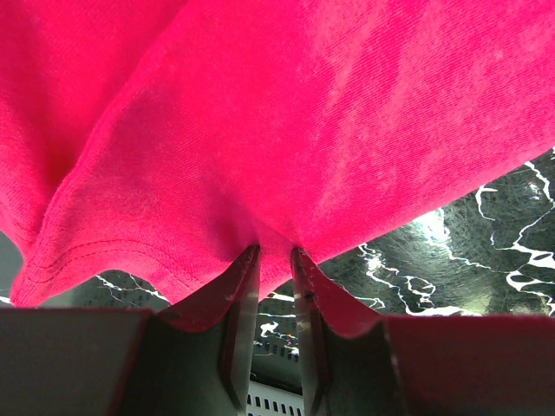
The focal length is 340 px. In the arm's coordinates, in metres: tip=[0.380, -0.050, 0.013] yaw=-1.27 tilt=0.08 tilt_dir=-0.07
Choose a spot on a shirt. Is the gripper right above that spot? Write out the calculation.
Shirt: at (303, 113)
Going straight down, the gripper lands at: (274, 254)
Offset right in the image ≈ 0.008 m
Offset up in the image ≈ 0.072 m
Image right, in the arm's axes = (cos(yaw), sin(yaw)) = (cos(-1.27), sin(-1.27)) = (0.296, -0.955)
Image up, in the arm's axes = (-sin(yaw), cos(yaw)) = (0.955, 0.296)
Move = offset right · image right + offset up · image up = 0.008 · (0.296, -0.955) + 0.072 · (0.955, 0.296) = (0.071, 0.014) m
New position = tip + move = (0.380, -0.050) + (0.071, 0.014) = (0.451, -0.036) m
Length of the move = √(0.071² + 0.014²) = 0.072 m
Lined up (within 0.02 m)? 0.072 ≥ 0.02, so no
